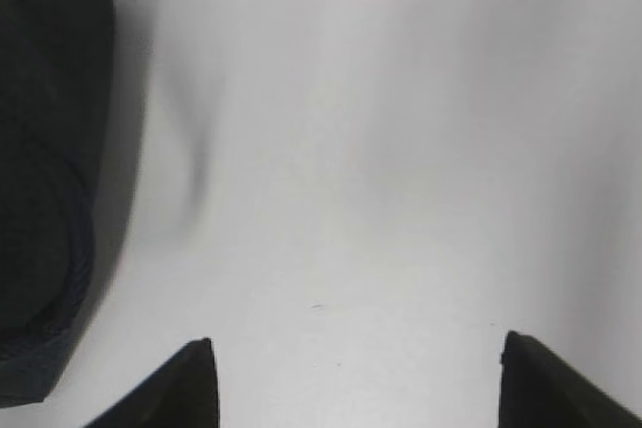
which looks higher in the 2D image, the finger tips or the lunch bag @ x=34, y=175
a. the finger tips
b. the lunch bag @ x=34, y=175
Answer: b
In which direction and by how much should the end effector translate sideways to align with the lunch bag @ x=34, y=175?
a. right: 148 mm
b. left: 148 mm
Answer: b
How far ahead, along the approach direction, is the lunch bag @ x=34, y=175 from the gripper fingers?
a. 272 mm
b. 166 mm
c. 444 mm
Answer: b
